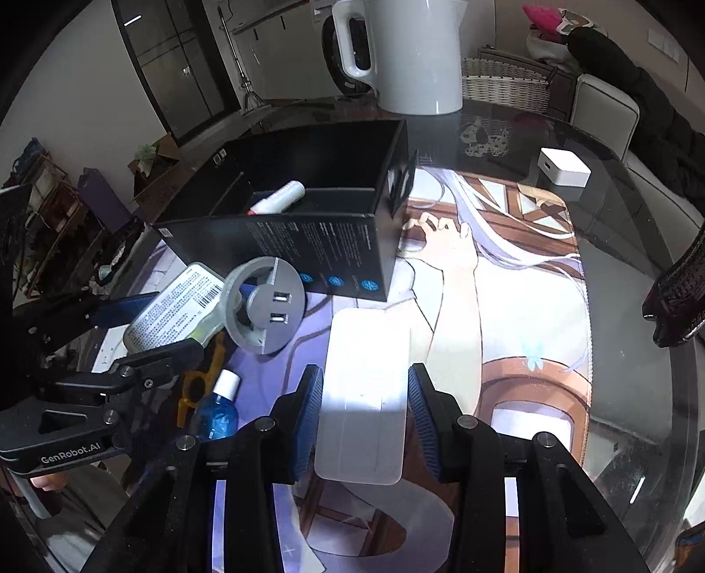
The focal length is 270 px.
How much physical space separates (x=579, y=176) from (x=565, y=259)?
0.137 metres

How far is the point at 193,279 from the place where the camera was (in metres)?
0.158

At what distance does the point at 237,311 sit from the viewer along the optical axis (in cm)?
14.5

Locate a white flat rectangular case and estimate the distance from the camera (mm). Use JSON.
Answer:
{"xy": [365, 397], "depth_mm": 113}

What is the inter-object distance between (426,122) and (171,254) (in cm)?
37.5

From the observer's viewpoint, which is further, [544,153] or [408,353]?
[544,153]

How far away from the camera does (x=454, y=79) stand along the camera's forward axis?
0.306m

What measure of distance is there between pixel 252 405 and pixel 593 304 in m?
0.252

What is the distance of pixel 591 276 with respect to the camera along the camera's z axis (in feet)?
0.509

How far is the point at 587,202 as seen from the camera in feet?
0.659

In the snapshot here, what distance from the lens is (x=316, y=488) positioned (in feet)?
0.387

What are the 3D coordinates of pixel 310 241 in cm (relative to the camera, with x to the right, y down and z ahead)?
(-2.3, -2.5, 14.6)

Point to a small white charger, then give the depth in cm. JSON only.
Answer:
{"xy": [564, 171], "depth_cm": 20.5}

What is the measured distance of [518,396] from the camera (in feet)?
0.410

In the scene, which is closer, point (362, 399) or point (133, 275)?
point (362, 399)

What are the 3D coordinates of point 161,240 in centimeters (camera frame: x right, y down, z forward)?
(-24.4, -6.3, 28.2)

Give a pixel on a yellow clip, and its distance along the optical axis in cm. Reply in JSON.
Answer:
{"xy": [197, 384], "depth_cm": 16.1}

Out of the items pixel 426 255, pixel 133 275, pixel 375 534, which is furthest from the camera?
pixel 133 275

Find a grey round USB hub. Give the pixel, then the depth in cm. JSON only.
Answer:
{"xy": [263, 304], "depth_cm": 15.3}

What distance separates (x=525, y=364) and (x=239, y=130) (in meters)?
2.316

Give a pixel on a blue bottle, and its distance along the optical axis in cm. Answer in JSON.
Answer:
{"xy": [219, 406], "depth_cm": 14.5}

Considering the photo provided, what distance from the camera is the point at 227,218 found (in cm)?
14.4
